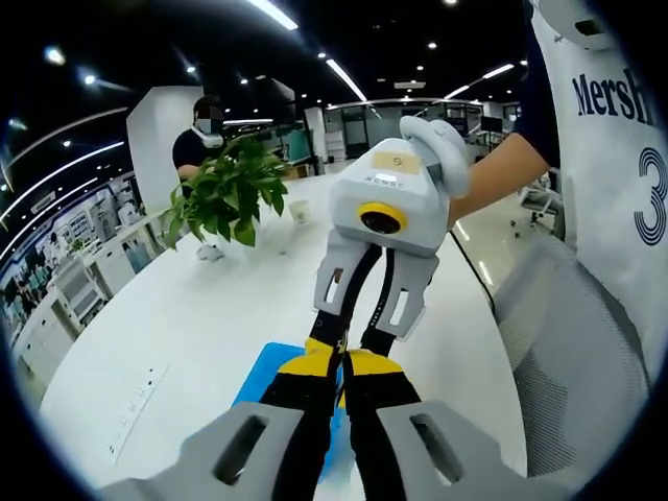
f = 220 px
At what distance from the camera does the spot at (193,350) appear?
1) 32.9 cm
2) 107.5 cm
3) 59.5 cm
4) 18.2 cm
1)
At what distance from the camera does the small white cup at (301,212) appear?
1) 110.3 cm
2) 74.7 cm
2)
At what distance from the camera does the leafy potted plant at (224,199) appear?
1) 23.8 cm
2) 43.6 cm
2)
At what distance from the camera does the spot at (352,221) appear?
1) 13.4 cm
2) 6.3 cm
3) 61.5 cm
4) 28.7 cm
1)
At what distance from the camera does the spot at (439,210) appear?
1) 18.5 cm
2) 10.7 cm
2)
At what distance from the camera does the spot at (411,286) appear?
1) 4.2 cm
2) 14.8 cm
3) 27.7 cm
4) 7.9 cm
2)
